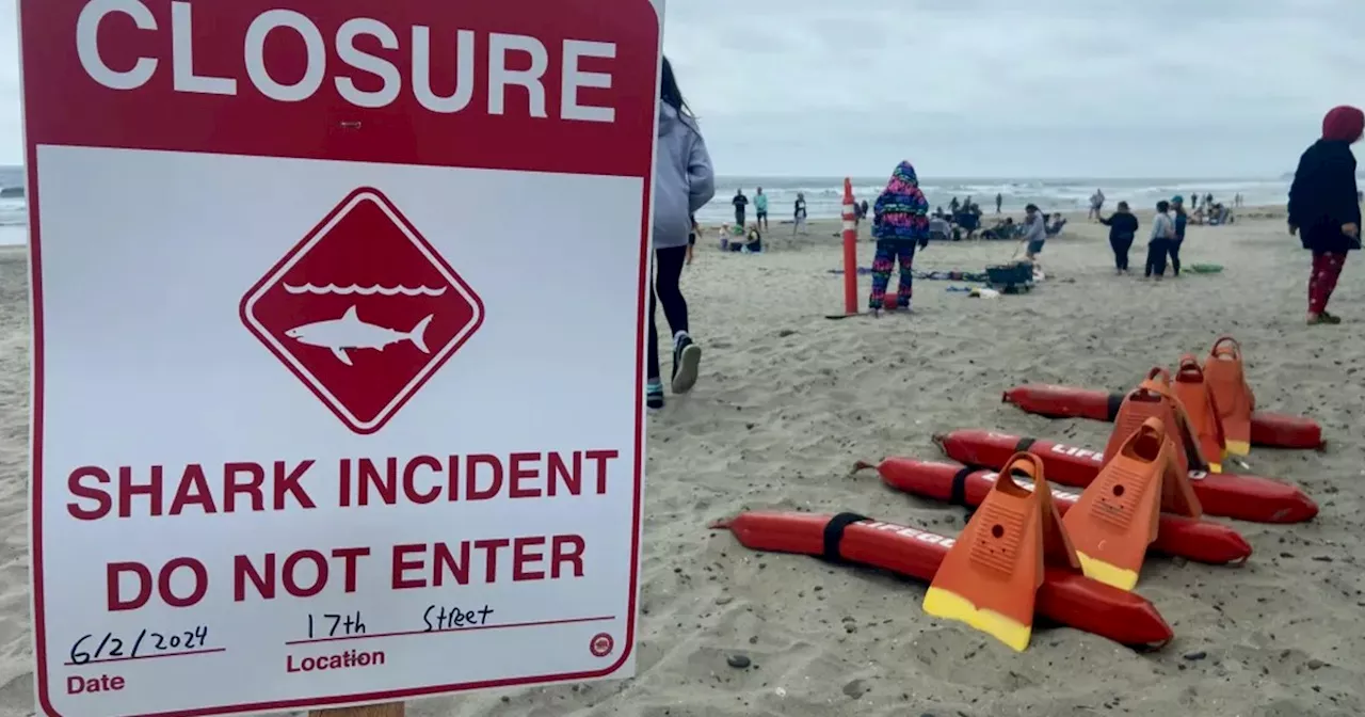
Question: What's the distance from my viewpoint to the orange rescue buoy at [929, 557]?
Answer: The camera is 351.4cm from the orange rescue buoy at [929, 557].

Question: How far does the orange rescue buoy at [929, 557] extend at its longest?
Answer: It measures roughly 118.8cm.

